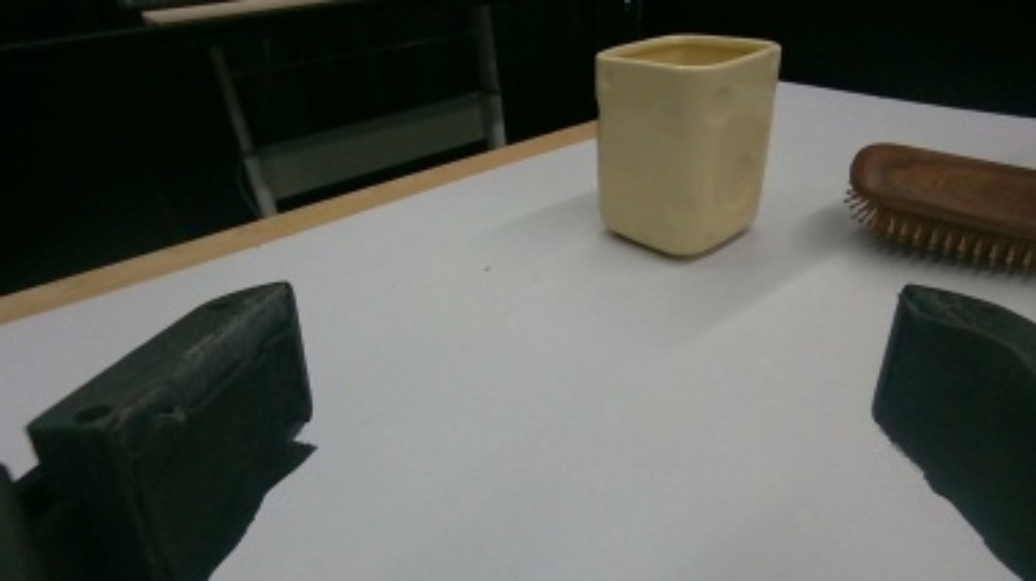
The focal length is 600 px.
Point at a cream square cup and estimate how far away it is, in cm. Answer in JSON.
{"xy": [686, 86], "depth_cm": 29.6}
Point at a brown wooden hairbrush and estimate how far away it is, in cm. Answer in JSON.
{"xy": [1009, 217], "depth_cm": 30.0}
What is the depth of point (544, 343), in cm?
29.8
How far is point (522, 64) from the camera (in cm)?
226.4
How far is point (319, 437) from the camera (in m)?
0.25
